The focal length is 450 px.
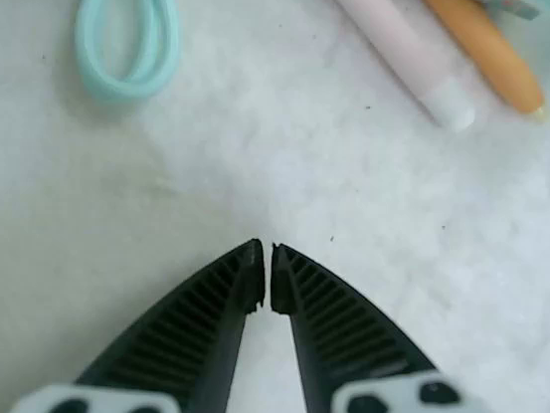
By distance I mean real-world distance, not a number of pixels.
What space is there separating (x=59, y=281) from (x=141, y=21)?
0.292ft

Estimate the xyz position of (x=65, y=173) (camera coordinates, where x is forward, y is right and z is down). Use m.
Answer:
(0.150, -0.068, -0.011)

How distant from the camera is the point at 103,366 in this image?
0.090m

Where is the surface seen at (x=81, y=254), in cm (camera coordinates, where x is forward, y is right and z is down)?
(14.9, -6.2, 1.5)

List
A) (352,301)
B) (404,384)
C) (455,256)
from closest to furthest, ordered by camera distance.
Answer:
(404,384), (352,301), (455,256)

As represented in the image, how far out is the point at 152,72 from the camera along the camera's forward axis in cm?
15.0

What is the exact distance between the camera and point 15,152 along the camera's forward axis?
0.490 feet

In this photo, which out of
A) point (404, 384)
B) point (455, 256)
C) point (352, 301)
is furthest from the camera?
point (455, 256)

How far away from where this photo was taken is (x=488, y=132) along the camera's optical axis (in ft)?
0.489

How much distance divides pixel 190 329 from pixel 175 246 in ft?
0.173

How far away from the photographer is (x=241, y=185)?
151mm

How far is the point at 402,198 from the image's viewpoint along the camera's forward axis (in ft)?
0.491

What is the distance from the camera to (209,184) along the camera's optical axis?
151 millimetres

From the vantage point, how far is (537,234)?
0.481 ft

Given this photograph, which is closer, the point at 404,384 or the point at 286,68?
the point at 404,384

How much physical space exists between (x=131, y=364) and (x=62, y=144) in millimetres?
89

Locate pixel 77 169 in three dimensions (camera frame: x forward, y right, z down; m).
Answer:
(0.150, -0.064, -0.012)

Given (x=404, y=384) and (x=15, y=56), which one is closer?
(x=404, y=384)

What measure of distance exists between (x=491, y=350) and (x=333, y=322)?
7.6 cm

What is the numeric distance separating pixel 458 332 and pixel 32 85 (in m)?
0.161

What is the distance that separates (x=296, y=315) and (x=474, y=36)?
10.7 centimetres

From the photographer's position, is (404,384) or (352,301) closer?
(404,384)

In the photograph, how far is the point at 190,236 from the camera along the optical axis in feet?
0.492
